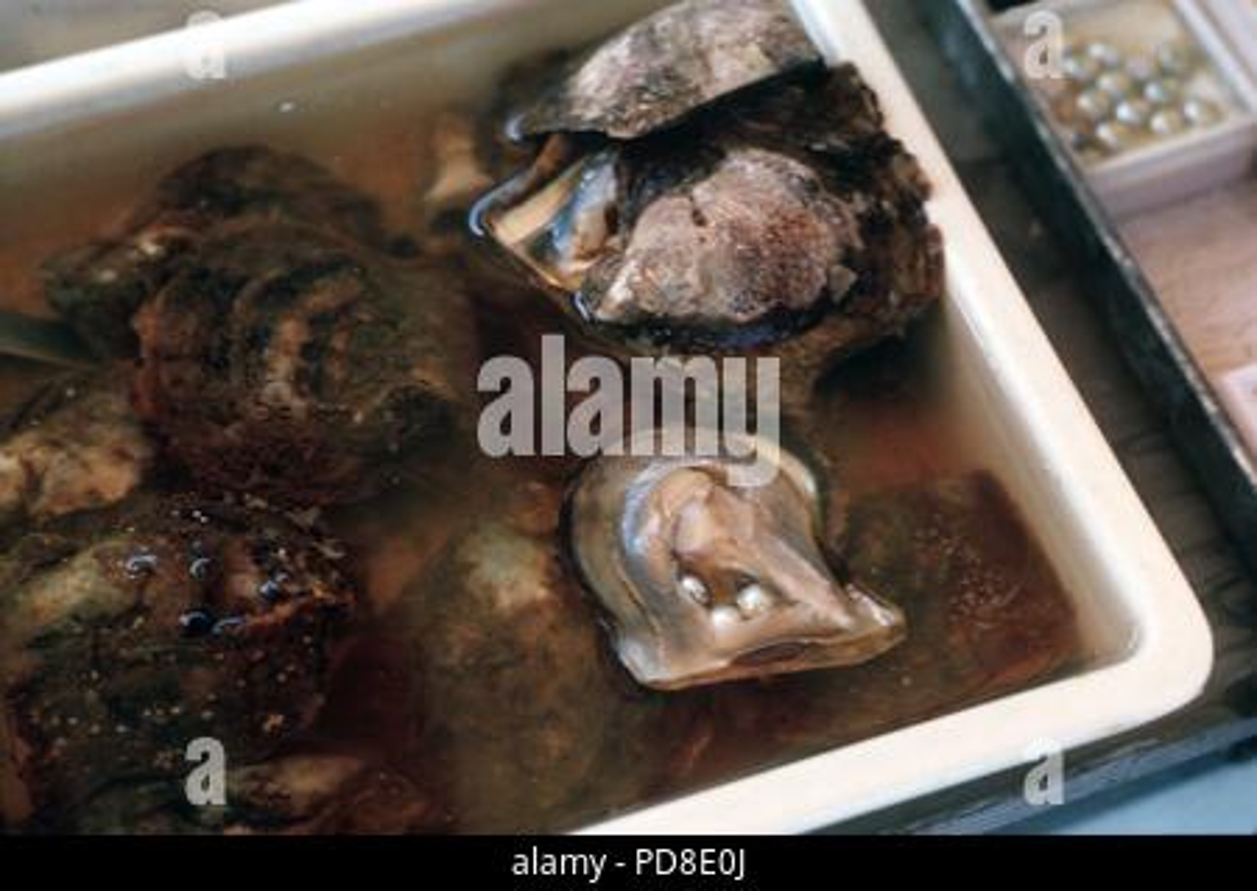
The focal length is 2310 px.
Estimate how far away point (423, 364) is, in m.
0.515
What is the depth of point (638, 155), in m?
0.526
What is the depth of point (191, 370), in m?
0.506
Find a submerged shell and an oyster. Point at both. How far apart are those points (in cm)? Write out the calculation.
Submerged shell: at (719, 571), depth ≈ 48.9 cm
Oyster: at (733, 230), depth ≈ 50.5 cm
Gap in the image plane ≈ 7.4 cm
Depth gap = 50.5 - 48.9 = 1.6 cm
Straight-line distance = √(gap in the image plane² + depth gap²) = √(7.4² + 1.6²) = 7.6 cm
